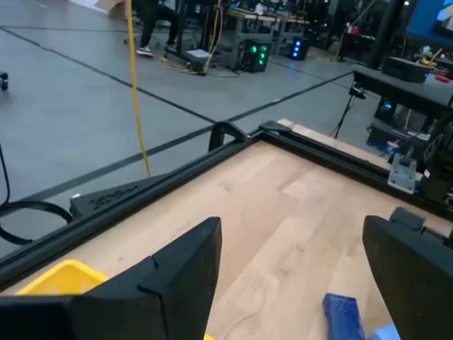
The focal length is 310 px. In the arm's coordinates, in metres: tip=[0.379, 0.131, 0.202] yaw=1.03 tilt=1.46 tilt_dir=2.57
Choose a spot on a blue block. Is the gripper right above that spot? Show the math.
Blue block: pixel (345, 326)
Going straight down, the gripper lands: below the image
Offset right in the image ≈ 0.116 m
Offset up in the image ≈ 0.112 m
Image right, in the arm's axes = (cos(yaw), sin(yaw)) = (cos(1.03), sin(1.03)) = (0.515, 0.857)
Image up, in the arm's axes = (-sin(yaw), cos(yaw)) = (-0.857, 0.515)
Move = offset right × image right + offset up × image up = 0.116 × (0.515, 0.857) + 0.112 × (-0.857, 0.515) = (-0.036, 0.157) m
Goal = tip + move = (0.379, 0.131) + (-0.036, 0.157) = (0.343, 0.288) m
Length of the move = √((-0.036)² + 0.157²) = 0.161 m
Lined up (within 0.02 m)? 0.161 ≥ 0.02, so no
